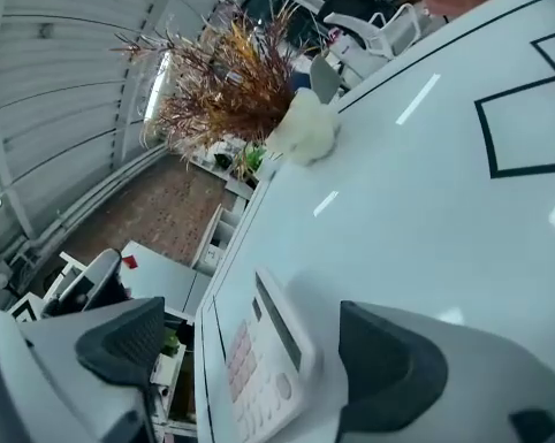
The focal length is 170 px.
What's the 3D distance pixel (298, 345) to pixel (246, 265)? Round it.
approximately 0.24 metres

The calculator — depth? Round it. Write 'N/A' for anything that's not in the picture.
approximately 0.11 metres

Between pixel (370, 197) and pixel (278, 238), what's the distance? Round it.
approximately 0.15 metres

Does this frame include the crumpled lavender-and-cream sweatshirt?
nope

